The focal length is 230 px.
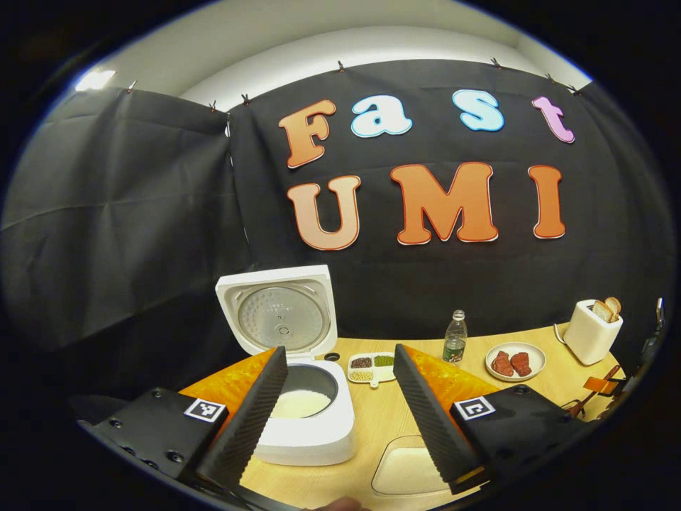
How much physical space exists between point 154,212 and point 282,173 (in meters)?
0.58

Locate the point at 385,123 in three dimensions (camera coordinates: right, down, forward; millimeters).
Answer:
(176, -580, 724)

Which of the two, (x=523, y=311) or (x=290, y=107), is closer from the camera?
(x=523, y=311)

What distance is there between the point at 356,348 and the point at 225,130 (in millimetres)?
1402

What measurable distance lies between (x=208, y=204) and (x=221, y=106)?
0.76 m

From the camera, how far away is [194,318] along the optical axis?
0.73 metres

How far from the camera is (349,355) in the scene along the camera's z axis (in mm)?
728

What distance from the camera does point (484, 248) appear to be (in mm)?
671

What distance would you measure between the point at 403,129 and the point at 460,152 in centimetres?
23.1

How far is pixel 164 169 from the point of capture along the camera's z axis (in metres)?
0.64

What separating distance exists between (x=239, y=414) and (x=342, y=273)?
0.87 meters

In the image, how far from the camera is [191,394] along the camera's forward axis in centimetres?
7.0

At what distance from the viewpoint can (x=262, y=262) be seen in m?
1.10

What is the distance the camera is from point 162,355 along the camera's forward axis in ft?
1.81

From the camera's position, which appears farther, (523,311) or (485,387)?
(523,311)

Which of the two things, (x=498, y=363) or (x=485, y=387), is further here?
(x=498, y=363)

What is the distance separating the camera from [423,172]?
70.6cm

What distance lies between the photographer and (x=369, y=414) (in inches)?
17.01

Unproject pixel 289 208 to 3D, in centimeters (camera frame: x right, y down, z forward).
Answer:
(-23.1, -24.5, 99.6)

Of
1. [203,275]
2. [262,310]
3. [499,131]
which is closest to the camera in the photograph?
[262,310]

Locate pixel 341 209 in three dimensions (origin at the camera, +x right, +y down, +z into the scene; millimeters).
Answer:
(4, -204, 871)

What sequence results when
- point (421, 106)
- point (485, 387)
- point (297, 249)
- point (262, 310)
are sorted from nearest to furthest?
point (485, 387) < point (262, 310) < point (421, 106) < point (297, 249)

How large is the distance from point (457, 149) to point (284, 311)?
798mm
